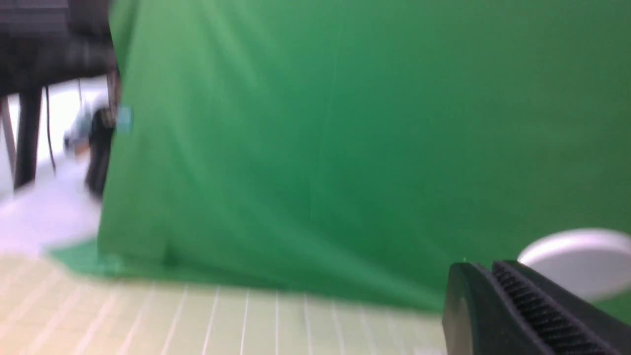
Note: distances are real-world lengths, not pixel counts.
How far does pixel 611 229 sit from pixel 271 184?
0.561 m

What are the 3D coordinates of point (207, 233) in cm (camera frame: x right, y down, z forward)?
(-17.9, 8.3, 72.9)

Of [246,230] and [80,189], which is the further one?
[80,189]

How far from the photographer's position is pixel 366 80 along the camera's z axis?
0.673m

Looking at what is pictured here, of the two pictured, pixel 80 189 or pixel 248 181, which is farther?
pixel 80 189

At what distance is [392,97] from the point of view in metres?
0.679

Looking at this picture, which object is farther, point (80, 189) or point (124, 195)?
point (80, 189)

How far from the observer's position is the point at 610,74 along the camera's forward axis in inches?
26.51

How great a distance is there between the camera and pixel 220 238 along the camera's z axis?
0.730 m

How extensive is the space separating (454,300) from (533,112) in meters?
0.662

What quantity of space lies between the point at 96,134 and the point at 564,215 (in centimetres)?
95.0

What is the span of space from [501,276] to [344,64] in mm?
596

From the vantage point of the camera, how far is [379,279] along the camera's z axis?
74.1cm

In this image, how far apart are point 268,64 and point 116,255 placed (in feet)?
1.330

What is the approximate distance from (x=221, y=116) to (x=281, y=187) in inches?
5.73

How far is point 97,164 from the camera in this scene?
3.322 ft

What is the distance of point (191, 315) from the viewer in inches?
26.41

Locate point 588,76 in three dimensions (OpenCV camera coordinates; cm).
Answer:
(40.8, -16.1, 67.3)

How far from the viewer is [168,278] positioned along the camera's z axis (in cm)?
74.1

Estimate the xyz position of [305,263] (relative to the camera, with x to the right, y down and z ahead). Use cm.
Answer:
(-1.9, 13.2, 73.5)

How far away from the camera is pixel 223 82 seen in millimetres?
678
